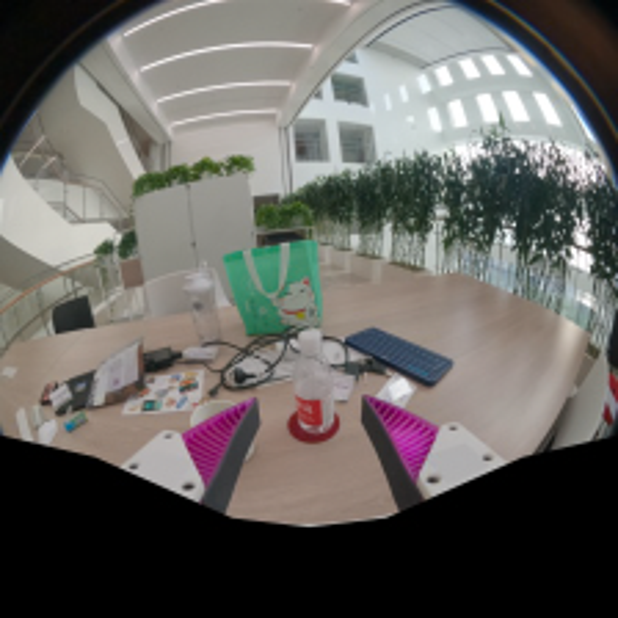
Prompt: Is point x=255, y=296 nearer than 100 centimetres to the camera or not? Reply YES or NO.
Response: YES

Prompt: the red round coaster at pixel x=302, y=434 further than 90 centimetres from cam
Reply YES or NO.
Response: NO

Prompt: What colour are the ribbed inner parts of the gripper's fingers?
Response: They are bright magenta.

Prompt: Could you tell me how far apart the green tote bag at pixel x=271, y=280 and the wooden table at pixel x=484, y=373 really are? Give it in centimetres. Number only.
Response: 59.0

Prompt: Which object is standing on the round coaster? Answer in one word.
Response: Bottle

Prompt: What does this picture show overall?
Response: A gripper with two jaws faces a cluttered wooden table holding bottles, a bag, cables and a keyboard, in a bright indoor space with plants.

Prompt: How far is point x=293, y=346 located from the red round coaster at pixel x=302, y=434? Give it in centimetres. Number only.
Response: 27.3

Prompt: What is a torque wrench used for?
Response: It is used to tighten a bolt or nut to a set amount of turning force.

